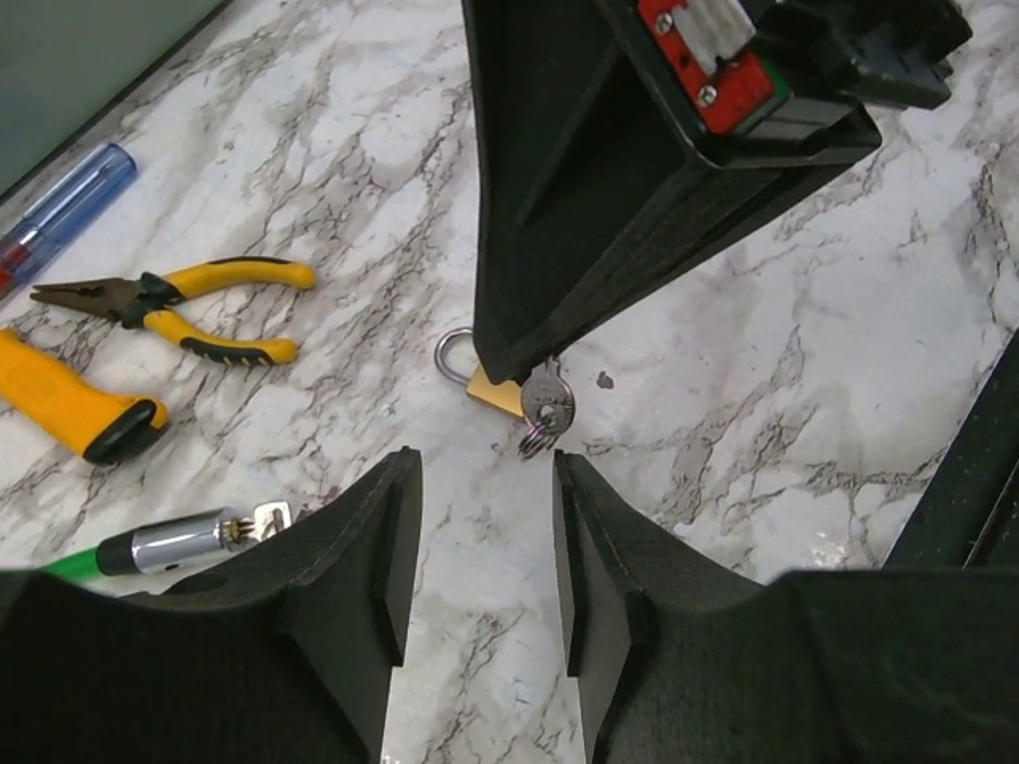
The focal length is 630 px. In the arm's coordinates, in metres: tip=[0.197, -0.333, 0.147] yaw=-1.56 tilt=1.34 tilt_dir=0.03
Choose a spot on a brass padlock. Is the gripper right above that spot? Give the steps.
Brass padlock: at (503, 401)
Spot straight below the gripper: (523, 571)
Error right in the image ≈ -0.007 m
Error up in the image ≈ 0.072 m
Image right, in the arm's axes = (cos(yaw), sin(yaw)) = (cos(-1.56), sin(-1.56)) = (0.011, -1.000)
Image up, in the arm's axes = (-sin(yaw), cos(yaw)) = (1.000, 0.011)
Move = error right × image right + error up × image up = -0.007 × (0.011, -1.000) + 0.072 × (1.000, 0.011) = (0.072, 0.008) m
New position = tip + move = (0.197, -0.333) + (0.072, 0.008) = (0.269, -0.325) m
Length of the move = √(0.072² + 0.008²) = 0.072 m
Lined up (within 0.02 m)? 0.072 ≥ 0.02, so no
